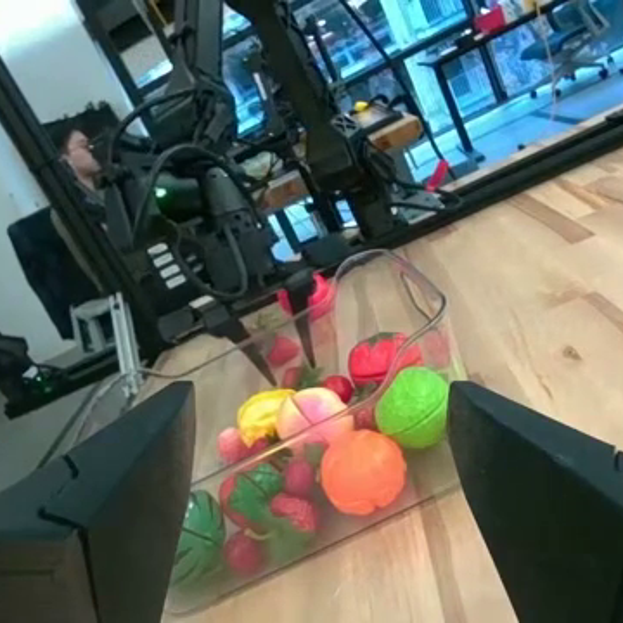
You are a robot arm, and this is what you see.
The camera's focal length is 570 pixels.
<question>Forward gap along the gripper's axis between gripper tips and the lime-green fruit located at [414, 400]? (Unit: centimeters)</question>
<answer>17.4</answer>
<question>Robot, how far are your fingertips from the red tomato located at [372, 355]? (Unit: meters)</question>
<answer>0.274</answer>
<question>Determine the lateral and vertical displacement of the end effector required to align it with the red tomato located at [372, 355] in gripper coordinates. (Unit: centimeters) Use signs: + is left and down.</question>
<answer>-5.0, 10.6</answer>
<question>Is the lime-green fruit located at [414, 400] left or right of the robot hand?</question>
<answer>right</answer>
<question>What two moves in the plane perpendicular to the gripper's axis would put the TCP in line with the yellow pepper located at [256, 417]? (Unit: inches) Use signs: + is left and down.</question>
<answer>1.1, 5.5</answer>
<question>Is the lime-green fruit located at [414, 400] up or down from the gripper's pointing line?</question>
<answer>down</answer>
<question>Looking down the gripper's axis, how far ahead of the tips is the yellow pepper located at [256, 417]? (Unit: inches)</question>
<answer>8.9</answer>
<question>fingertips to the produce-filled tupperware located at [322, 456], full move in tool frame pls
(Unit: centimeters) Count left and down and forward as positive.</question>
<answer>-1.1, 12.6, 16.3</answer>
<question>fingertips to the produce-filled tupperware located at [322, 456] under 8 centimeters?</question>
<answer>Nope</answer>
